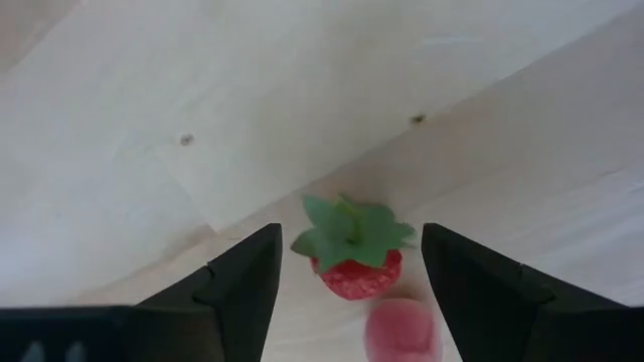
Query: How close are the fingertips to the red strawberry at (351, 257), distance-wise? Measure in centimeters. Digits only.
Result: 1.4
